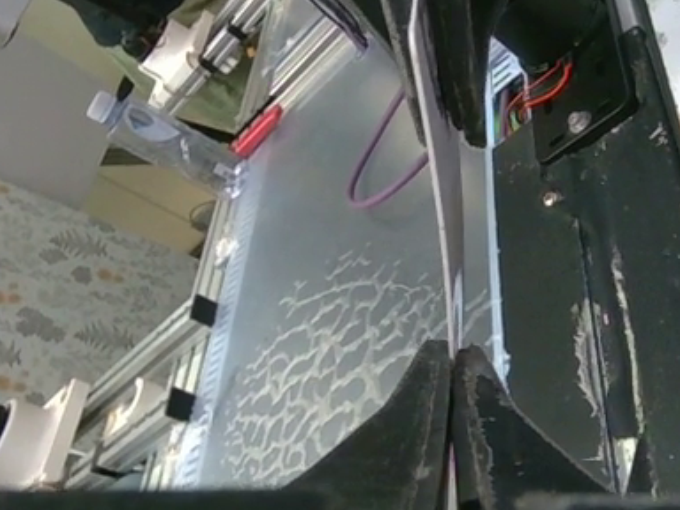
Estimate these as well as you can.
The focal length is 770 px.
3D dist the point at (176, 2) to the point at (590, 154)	110 cm
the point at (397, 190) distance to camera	58 cm
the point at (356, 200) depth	66 cm
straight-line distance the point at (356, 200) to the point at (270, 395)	18 cm
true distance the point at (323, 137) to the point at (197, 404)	29 cm
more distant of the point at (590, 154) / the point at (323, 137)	the point at (323, 137)
